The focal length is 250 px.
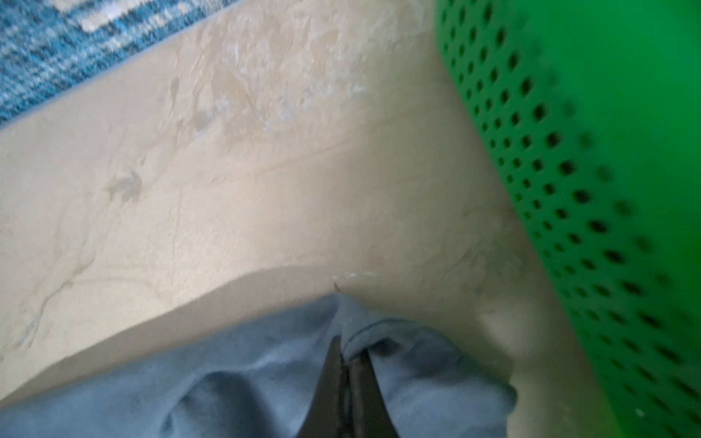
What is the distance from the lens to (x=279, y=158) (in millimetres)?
132

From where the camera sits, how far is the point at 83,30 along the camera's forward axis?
15.4 centimetres

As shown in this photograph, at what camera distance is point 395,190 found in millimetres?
123

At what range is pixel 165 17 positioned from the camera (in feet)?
0.538

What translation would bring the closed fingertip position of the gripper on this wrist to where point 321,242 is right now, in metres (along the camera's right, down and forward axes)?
(-0.011, -0.038, 0.031)

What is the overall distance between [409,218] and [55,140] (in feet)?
0.708

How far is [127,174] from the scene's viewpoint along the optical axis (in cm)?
14.2

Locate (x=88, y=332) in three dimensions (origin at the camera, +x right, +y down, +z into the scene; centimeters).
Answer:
(-14.2, 6.0, 13.6)

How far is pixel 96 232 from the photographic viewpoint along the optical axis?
0.141m

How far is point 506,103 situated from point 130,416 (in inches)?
7.77

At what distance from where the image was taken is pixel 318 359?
11.4 centimetres

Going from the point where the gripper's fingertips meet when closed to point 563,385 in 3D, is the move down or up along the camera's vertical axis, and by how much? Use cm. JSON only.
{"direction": "down", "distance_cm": 1.8}

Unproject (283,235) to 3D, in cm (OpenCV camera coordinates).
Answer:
(-3.2, 0.9, 12.8)

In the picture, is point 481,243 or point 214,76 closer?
point 481,243

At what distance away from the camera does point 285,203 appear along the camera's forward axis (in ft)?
0.424

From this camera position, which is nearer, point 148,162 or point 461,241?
point 461,241

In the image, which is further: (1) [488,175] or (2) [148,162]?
(2) [148,162]

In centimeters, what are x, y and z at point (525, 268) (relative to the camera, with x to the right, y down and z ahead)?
(8.2, 2.2, 11.2)

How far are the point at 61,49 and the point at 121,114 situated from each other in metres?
0.068

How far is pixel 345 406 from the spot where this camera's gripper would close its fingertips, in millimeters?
26

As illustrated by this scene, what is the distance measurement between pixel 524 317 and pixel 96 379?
208 millimetres

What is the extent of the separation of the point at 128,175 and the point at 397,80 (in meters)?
0.159

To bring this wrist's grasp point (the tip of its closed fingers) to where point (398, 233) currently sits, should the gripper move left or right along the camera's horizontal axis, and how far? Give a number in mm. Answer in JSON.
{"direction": "right", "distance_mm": 27}

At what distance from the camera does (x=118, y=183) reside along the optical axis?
0.142 m
